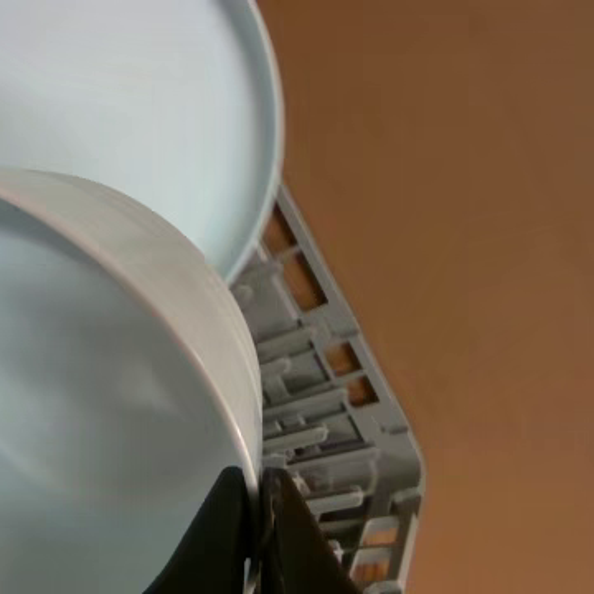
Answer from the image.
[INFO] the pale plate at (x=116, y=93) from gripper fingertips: 7 inches
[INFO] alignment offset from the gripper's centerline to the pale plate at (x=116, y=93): left by 2 inches / up by 2 inches
